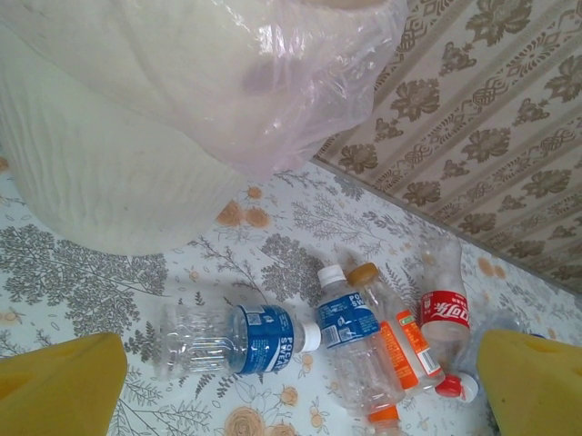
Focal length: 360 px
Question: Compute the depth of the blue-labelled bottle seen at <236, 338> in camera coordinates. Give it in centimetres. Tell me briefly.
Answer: Close to 33.4 centimetres.

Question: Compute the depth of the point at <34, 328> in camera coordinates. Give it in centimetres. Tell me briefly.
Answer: Close to 29.3 centimetres.

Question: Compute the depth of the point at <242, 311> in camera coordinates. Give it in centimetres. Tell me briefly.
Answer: Close to 33.0 centimetres.

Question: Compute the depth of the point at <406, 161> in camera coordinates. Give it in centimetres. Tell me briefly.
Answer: Close to 58.6 centimetres.

